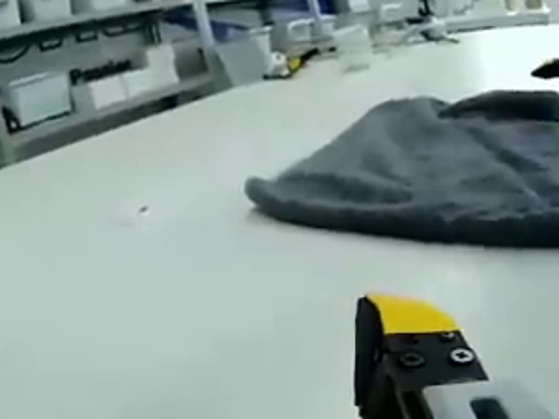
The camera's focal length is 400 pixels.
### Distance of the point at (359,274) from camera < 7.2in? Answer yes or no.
No

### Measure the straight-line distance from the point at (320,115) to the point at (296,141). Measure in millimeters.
Looks like 154mm.

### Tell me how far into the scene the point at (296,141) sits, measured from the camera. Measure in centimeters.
The depth is 61cm.

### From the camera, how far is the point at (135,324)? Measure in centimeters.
Maybe 25cm.

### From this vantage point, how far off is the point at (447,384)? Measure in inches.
Roughly 3in.

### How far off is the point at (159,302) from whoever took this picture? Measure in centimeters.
It's 27cm away.

